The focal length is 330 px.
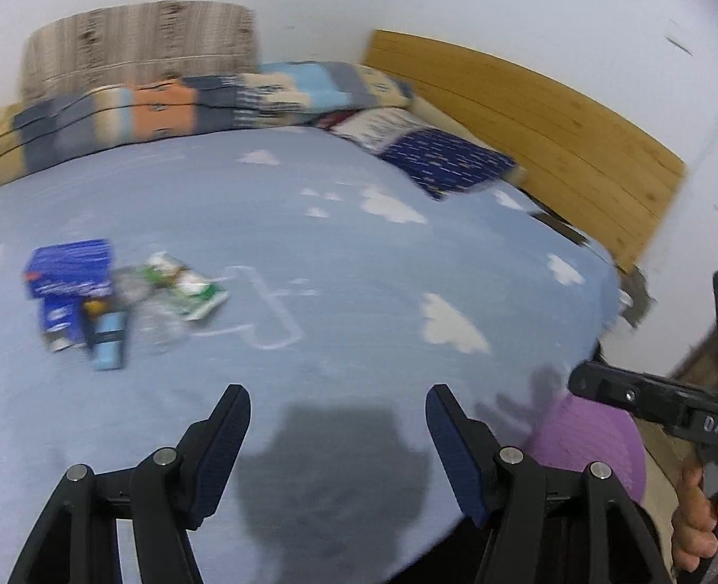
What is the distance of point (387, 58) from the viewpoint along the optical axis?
1.12 metres

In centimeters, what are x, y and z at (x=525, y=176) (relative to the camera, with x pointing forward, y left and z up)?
(86.7, -51.5, 35.6)

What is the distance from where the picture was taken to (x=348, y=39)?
1.11 metres

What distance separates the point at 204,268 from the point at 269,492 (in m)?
0.26

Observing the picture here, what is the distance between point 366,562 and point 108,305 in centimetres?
32.6

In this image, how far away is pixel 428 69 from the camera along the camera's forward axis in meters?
1.01

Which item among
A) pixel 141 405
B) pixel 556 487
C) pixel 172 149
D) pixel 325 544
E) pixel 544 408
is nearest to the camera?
pixel 556 487

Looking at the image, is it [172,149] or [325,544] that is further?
[172,149]

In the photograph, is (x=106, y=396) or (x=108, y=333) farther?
(x=108, y=333)

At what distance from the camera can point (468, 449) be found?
0.08 m

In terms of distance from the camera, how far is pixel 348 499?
8.51 inches

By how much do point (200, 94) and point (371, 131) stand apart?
1.584 feet

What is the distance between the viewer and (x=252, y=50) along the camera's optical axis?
79.0 centimetres

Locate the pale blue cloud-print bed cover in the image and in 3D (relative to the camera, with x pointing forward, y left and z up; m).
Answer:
(340, 269), at (0.413, 0.024, 0.029)

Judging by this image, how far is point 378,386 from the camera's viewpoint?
0.30 meters

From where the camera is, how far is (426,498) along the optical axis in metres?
0.24

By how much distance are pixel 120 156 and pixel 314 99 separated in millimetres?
547

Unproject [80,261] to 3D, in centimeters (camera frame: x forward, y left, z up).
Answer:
(22.6, 26.4, 3.3)
